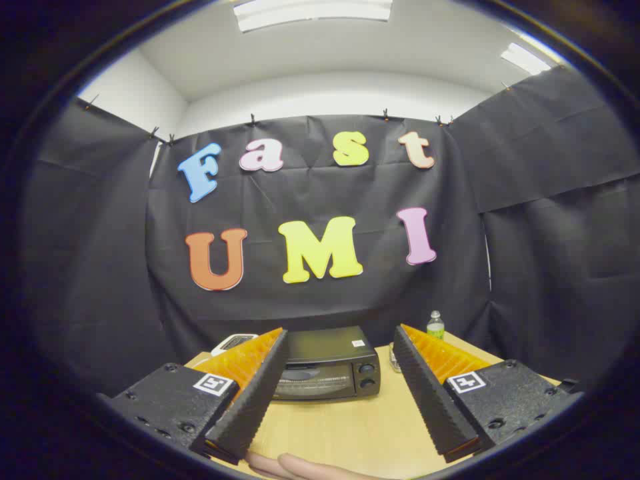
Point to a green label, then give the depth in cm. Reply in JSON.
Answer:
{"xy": [435, 326], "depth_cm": 57.7}

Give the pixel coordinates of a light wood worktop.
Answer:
[342,434]

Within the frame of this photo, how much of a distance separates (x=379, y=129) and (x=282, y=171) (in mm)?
750

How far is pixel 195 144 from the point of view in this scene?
1.17 m

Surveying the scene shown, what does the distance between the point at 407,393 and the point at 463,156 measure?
1.49m

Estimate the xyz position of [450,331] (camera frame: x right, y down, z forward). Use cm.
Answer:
(65.7, 53.8, 87.8)

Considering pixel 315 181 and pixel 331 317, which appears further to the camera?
pixel 315 181

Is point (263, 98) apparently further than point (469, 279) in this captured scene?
Yes

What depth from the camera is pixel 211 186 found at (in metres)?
1.07

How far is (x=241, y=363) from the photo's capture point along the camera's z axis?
9.1 centimetres

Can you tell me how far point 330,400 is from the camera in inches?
16.47

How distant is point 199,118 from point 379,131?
1.44 m

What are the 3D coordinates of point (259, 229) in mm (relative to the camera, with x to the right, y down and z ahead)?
(-287, -57, 1009)

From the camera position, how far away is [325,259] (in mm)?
974

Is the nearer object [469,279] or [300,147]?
[469,279]

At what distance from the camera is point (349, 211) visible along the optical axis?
1071 mm

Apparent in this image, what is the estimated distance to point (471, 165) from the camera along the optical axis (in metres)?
1.04

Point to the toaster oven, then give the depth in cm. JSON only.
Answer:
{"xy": [328, 366], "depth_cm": 41.7}

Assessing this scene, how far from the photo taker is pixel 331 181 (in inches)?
43.79

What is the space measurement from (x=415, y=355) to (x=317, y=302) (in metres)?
0.84
